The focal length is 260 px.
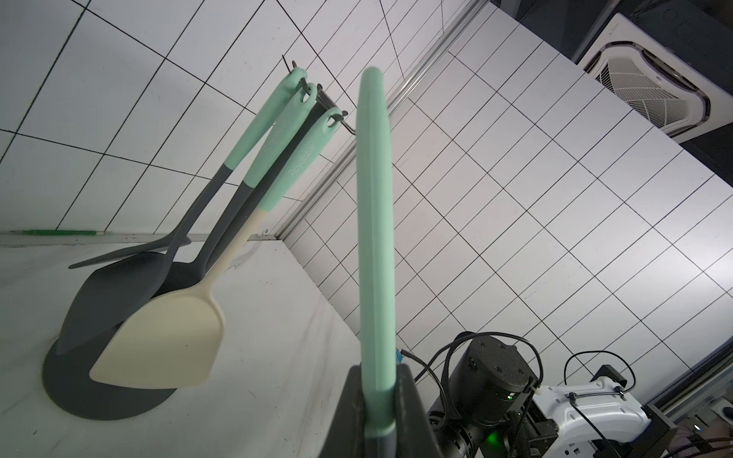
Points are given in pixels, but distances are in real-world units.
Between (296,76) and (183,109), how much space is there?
301 millimetres

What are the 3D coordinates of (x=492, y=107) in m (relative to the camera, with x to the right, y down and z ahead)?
(0.311, -0.318, 0.710)

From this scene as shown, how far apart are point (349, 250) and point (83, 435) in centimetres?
60.6

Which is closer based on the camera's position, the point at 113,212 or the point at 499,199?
the point at 113,212

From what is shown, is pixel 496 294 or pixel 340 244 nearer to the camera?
pixel 496 294

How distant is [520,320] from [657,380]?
0.31 meters

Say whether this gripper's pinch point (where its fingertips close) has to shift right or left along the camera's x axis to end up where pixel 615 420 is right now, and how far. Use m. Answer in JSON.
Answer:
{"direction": "right", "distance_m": 0.287}

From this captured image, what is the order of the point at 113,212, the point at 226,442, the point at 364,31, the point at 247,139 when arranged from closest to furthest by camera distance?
the point at 247,139
the point at 226,442
the point at 113,212
the point at 364,31

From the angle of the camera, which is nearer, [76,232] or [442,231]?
[76,232]

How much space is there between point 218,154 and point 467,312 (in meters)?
0.70

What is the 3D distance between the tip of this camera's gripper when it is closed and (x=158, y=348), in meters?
0.28

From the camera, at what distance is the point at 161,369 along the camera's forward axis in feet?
0.85

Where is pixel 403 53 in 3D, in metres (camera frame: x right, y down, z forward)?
(0.063, -0.433, 0.672)

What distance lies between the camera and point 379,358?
0.07m

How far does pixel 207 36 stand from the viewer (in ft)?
1.19

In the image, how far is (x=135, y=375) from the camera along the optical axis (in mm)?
246

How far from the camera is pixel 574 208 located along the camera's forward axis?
2.145 feet

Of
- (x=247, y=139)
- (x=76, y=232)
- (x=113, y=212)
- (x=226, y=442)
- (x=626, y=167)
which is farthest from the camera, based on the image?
(x=626, y=167)

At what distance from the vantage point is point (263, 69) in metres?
0.45

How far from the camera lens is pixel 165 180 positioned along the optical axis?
0.47 m

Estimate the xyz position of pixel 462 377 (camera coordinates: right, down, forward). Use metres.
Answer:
(0.080, 0.134, 0.250)

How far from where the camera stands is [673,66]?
1274 millimetres

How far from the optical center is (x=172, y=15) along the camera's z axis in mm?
322

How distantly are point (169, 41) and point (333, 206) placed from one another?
0.54 metres

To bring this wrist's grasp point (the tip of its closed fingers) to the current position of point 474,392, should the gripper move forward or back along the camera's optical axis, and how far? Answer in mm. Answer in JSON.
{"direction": "forward", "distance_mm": 142}

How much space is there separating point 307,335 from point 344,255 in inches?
10.38

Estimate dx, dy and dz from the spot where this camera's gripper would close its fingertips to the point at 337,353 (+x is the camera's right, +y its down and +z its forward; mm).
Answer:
(-107, 246, 562)
